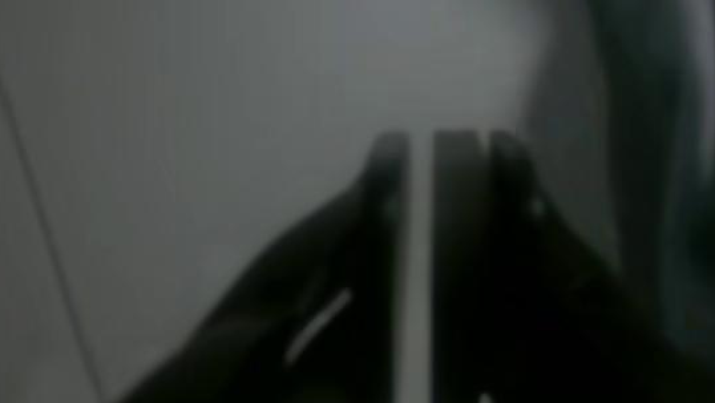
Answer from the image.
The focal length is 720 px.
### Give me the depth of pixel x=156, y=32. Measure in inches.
6.5 in

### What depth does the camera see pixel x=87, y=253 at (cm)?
15.8 cm

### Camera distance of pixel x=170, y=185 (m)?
0.161 m

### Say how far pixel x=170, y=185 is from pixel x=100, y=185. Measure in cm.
1.4 cm

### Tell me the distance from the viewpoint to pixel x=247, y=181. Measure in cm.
16.2 cm

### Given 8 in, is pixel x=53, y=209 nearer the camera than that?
Yep

